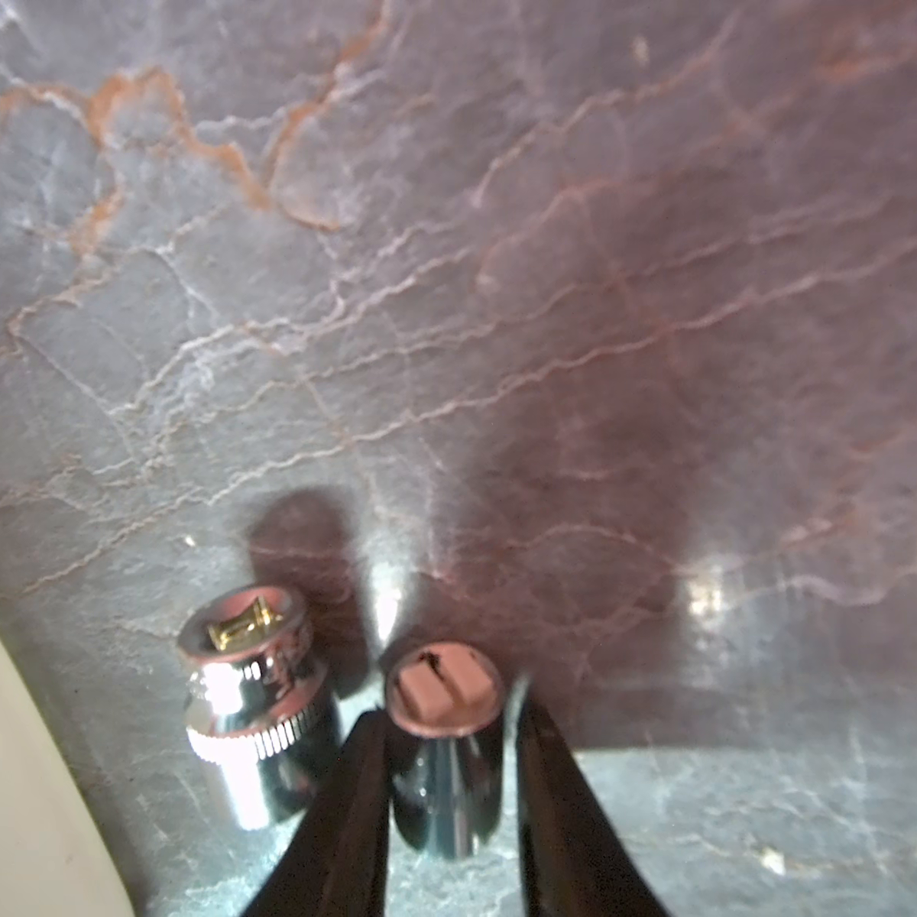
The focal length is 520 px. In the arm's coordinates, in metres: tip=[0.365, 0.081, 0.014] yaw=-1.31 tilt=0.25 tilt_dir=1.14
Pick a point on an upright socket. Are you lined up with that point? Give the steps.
Upright socket: at (447, 762)
Where the gripper would land: (448, 746)
Error right in the picture ~ 0.003 m
Error up in the picture ~ 0.011 m, ignoring height (the point only appears below the landing spot because of the viewpoint)
Picture right, in the arm's axes = (cos(yaw), sin(yaw)) = (cos(-1.31), sin(-1.31)) = (0.258, -0.966)
Picture up, in the arm's axes = (-sin(yaw), cos(yaw)) = (0.966, 0.258)
Move = error right * picture right + error up * picture up = 0.003 * (0.258, -0.966) + 0.011 * (0.966, 0.258) = (0.011, 0.000) m
Target = tip + move = (0.365, 0.081) + (0.011, 0.000) = (0.376, 0.081) m
Distance to move = sqrt(0.011**2 + 0.000**2) = 0.011 m
Lined up (within 0.02 m)? 0.011 < 0.02, so yes
